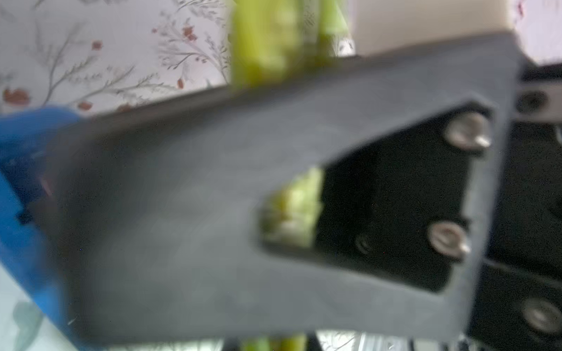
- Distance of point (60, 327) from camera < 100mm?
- No.
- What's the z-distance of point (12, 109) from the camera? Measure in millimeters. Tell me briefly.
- 124mm from the camera.
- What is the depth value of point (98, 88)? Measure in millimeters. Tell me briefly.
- The depth is 154mm.
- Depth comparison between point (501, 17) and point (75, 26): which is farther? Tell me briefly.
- Looks like point (75, 26).
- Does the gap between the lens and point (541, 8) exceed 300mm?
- Yes.
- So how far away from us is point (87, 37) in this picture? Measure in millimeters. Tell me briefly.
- It's about 152mm away.
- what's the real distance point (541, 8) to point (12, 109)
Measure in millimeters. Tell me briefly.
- Around 657mm.
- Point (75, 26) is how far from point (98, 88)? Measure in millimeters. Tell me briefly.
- Roughly 41mm in a straight line.
